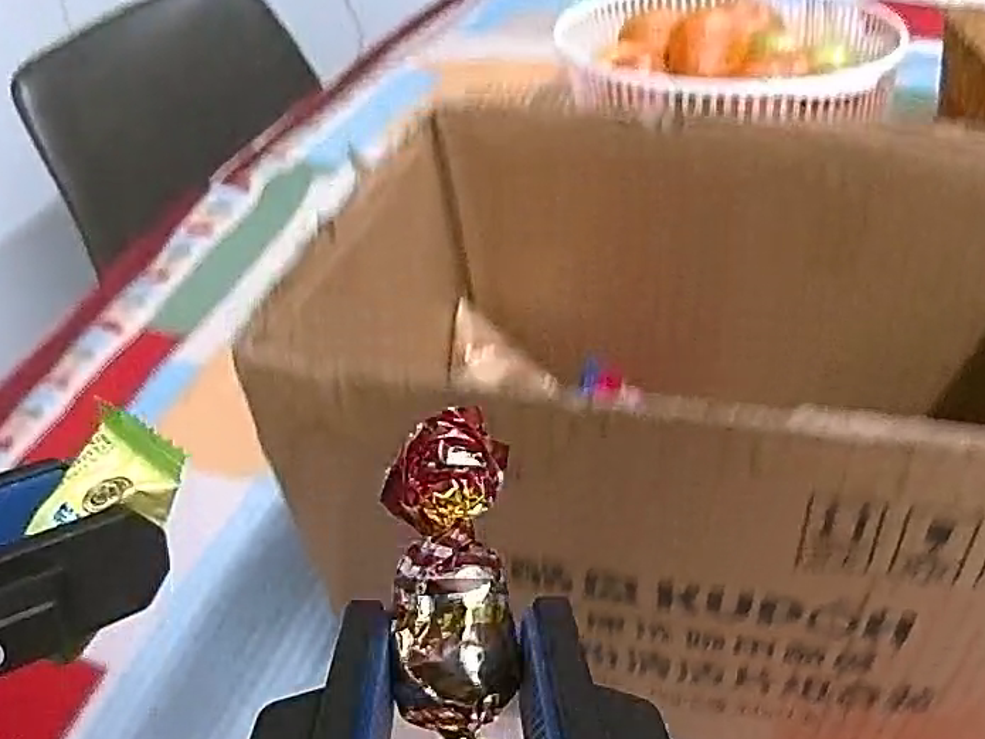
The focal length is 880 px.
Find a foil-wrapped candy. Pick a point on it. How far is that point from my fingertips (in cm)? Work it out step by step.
Where the fingertips would meet: pixel (462, 631), depth ≈ 12.9 cm
Foil-wrapped candy: pixel (454, 631), depth ≈ 10.4 cm
Forward = object depth − fingertip depth = 10.4 − 12.9 = -2.5 cm
Right of the fingertips ≈ -0.1 cm
Down from the fingertips ≈ -0.7 cm
Total distance = √(forward² + right² + down²) = √((-2.5)² + (-0.1)² + (-0.7)²) = 2.6 cm
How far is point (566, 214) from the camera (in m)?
0.307
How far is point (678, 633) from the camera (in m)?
0.212
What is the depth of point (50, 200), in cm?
107.5
